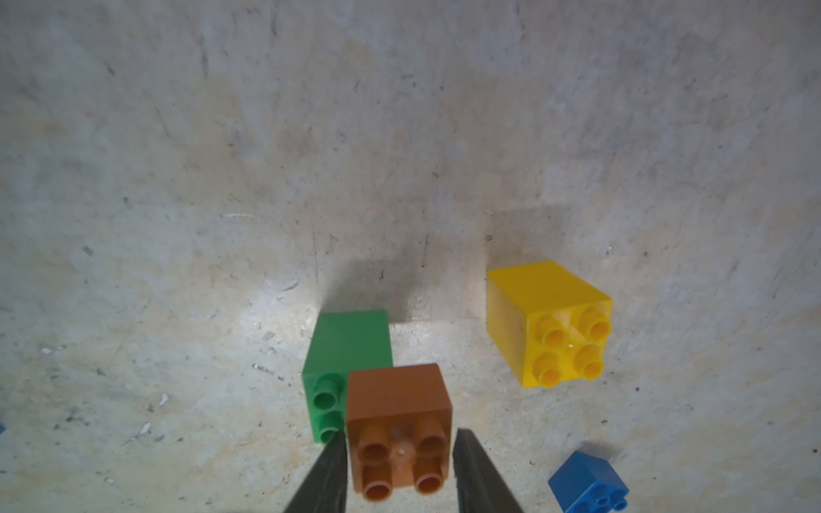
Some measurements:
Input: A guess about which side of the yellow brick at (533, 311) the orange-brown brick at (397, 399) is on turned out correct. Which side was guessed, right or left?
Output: left
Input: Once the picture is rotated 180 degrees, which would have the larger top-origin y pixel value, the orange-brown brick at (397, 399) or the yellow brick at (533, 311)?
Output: the yellow brick
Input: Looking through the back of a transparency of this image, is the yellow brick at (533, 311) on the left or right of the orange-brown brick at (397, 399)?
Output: left
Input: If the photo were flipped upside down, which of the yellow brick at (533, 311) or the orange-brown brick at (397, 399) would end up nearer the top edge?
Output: the orange-brown brick
